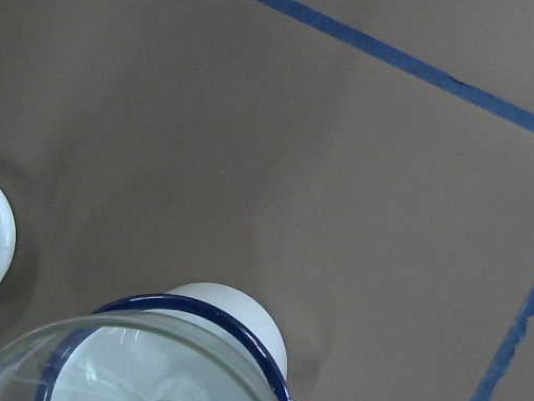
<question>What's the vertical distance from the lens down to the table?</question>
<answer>29.8 centimeters</answer>
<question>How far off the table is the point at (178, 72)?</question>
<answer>0.0 centimeters</answer>
